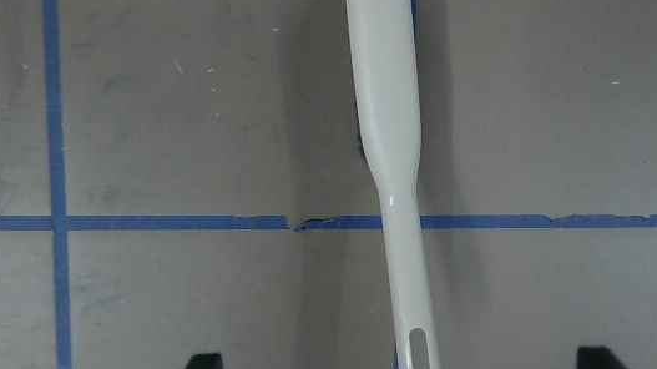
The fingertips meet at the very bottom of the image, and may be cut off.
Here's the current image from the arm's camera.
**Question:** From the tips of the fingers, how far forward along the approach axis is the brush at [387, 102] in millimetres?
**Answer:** 201

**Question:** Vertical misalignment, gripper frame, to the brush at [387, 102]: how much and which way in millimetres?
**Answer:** up by 69

